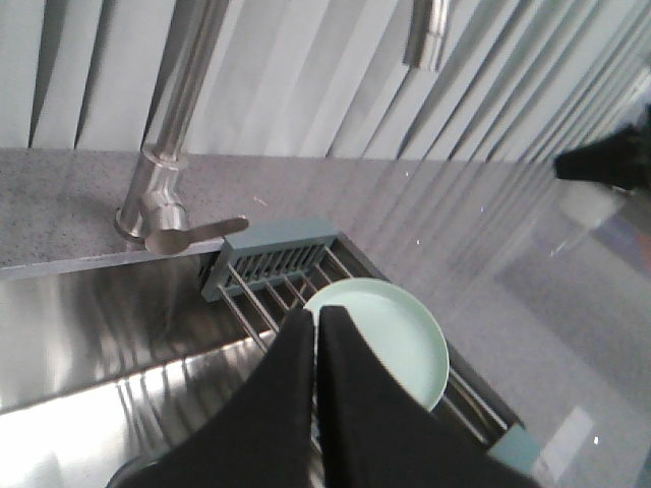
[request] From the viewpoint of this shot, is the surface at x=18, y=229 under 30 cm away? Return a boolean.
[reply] False
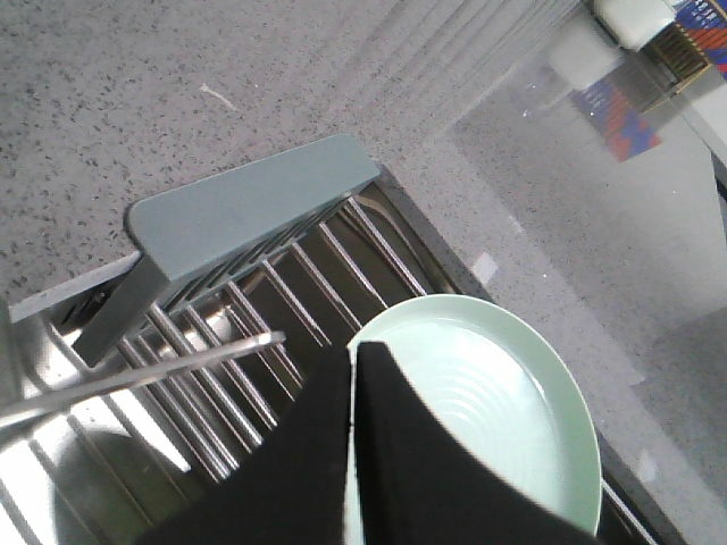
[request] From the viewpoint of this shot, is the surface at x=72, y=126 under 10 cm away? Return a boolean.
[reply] False
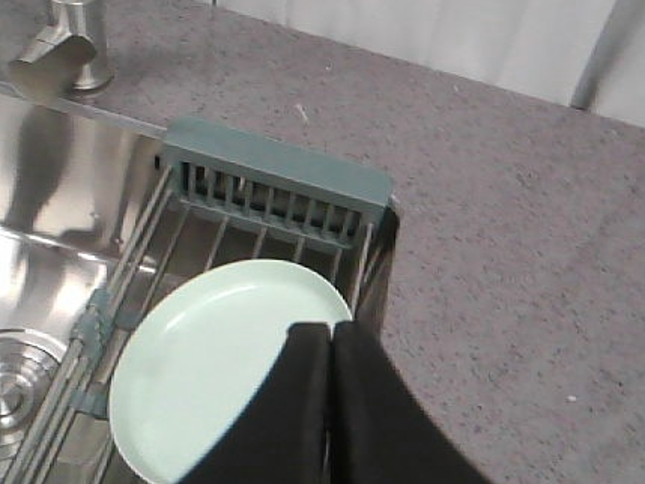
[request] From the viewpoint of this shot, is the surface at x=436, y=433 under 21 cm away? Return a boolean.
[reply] True
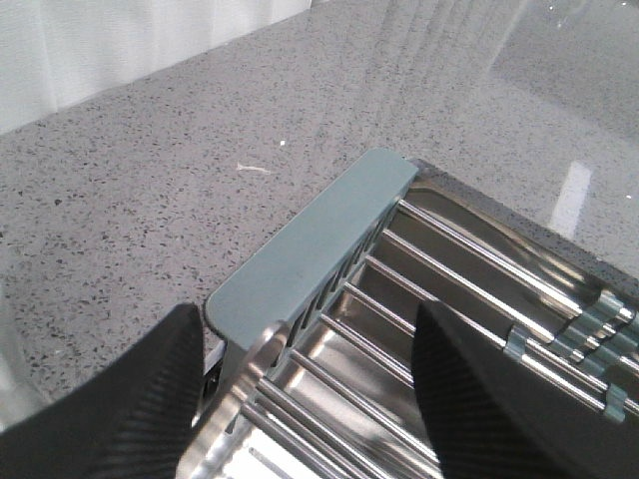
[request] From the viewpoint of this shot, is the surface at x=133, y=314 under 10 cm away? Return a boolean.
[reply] False
